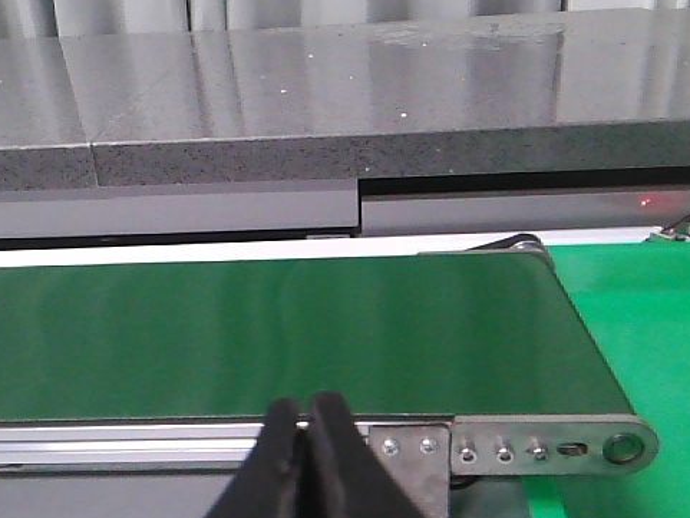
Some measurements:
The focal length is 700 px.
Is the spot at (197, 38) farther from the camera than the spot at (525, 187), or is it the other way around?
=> the spot at (197, 38)
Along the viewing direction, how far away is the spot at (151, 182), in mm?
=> 584 millimeters
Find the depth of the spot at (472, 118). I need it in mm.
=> 599 millimeters
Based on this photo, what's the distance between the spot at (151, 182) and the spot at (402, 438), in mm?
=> 369 millimeters
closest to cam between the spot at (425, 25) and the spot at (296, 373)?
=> the spot at (296, 373)
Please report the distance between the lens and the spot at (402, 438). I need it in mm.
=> 297 millimeters
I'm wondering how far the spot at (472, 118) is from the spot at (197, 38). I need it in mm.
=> 559 millimeters
